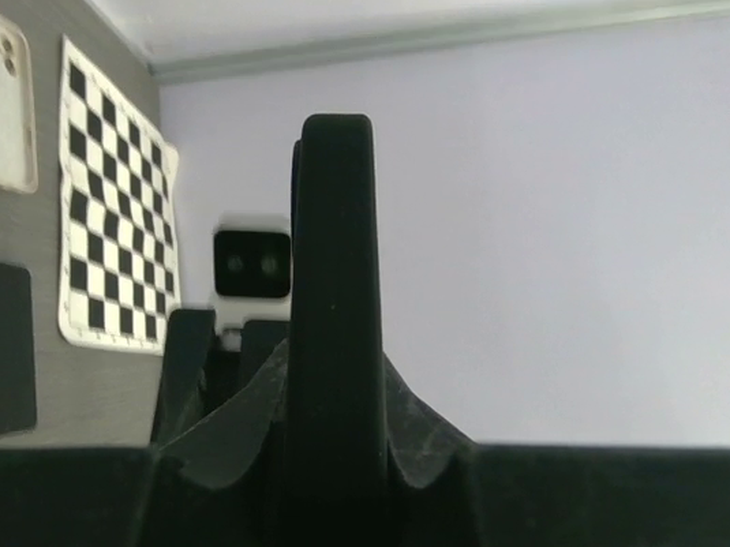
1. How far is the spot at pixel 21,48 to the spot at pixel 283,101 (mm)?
445 mm
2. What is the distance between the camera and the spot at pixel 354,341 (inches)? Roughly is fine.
3 in
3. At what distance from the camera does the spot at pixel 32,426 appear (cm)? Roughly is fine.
49 cm
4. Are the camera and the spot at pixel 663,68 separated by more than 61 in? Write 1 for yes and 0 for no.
0
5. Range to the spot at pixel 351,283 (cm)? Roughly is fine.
9 cm
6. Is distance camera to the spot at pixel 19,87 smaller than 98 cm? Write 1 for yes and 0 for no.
1
